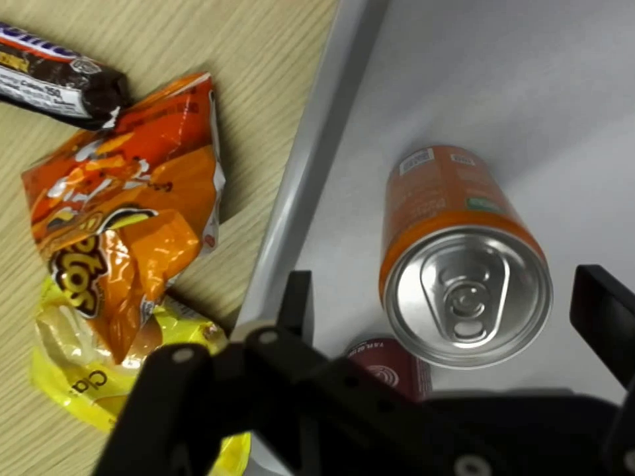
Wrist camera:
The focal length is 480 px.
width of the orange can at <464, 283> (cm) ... 5.1
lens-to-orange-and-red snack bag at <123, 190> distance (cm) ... 21.0
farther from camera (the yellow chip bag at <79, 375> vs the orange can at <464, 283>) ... yellow chip bag
